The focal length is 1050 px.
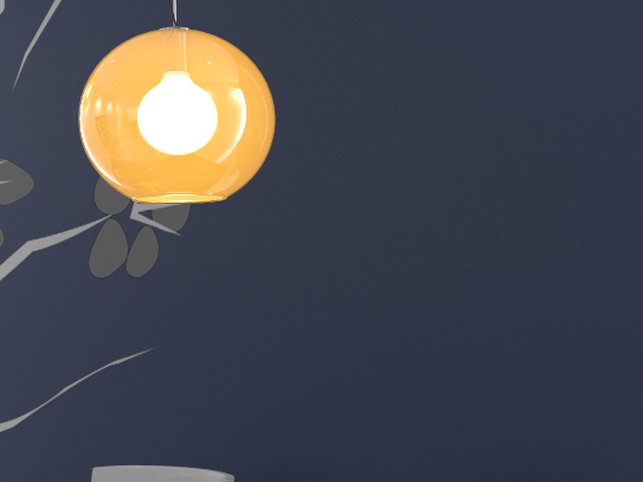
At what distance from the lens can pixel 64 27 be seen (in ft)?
13.5

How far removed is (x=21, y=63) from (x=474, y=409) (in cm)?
230

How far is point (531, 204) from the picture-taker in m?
3.17

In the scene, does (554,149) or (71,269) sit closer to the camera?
(554,149)

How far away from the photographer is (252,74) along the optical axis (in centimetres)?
185

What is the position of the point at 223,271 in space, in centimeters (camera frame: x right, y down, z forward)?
(-35, 11, 370)

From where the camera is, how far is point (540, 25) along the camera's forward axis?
3168mm

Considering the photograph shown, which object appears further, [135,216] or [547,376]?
[135,216]

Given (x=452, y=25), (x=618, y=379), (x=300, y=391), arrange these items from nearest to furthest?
(x=618, y=379) → (x=452, y=25) → (x=300, y=391)

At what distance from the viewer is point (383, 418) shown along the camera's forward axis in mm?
3380

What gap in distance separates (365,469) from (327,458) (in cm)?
14

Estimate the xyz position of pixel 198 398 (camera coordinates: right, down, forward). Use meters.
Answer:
(-0.44, 0.56, 3.74)

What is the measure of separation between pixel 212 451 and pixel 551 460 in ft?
3.99

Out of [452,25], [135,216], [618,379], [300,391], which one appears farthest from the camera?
[135,216]

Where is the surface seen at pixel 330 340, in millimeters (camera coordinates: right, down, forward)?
(31, 330, 3480)

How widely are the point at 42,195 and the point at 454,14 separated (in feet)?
5.95

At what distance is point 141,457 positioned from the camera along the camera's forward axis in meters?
3.85

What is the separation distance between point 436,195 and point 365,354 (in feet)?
1.85

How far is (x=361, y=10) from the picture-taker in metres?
3.46

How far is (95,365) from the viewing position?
13.0 feet

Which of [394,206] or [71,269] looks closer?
[394,206]

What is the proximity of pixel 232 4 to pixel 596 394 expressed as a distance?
5.94 feet

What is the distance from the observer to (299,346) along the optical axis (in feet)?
11.6
